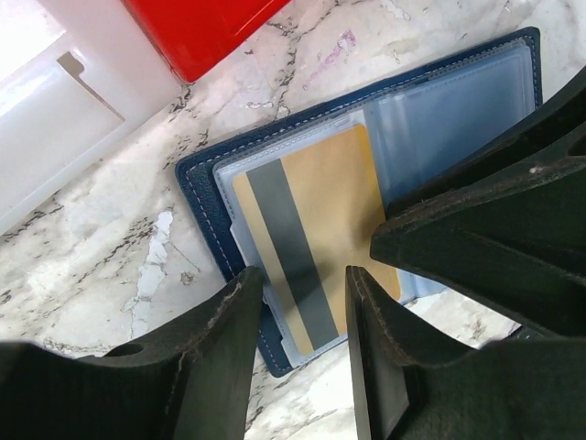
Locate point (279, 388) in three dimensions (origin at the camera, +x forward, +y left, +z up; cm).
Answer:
(18.1, 0.6, -7.7)

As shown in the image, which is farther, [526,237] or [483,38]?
[483,38]

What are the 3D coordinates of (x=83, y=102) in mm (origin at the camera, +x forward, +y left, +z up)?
(84, 42, 24)

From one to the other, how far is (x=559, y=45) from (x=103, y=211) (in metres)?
0.205

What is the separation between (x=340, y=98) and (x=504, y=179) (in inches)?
2.51

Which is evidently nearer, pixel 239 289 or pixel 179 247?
pixel 239 289

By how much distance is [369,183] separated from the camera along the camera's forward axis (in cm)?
15.5

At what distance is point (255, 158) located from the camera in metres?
0.138

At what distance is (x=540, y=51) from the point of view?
0.171 metres

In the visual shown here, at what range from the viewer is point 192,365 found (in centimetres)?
6.7

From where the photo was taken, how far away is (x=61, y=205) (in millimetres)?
128

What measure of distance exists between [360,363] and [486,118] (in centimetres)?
12.1

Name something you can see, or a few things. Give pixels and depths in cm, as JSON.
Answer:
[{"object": "gold card", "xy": [335, 196], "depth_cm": 15.2}]

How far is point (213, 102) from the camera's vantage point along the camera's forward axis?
133mm

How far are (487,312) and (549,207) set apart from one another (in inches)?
5.01

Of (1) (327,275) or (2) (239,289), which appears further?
(1) (327,275)

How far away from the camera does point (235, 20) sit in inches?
3.69

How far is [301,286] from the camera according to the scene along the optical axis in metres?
0.159
